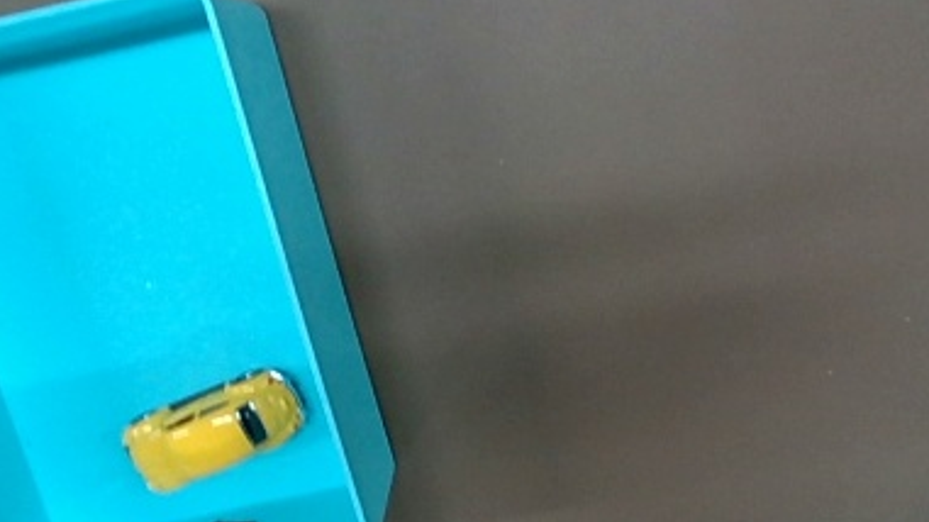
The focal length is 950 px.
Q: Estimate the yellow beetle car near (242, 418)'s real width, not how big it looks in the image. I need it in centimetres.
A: I'd put it at 4.5 cm.
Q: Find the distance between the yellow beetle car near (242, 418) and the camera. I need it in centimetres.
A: Around 52.5 cm.
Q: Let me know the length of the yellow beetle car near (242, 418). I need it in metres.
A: around 0.098 m
